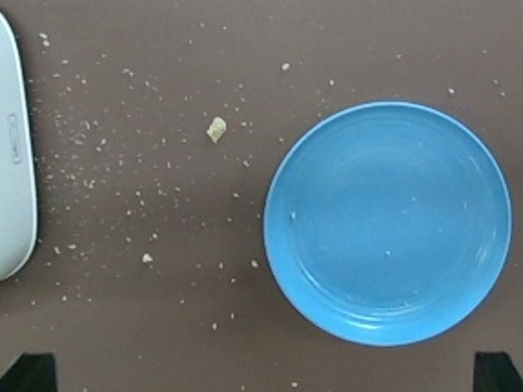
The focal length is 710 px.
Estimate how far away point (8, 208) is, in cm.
50.7
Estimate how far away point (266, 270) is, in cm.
58.4
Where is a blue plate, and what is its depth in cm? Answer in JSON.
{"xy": [389, 212], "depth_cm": 57.7}
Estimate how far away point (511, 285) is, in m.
0.590
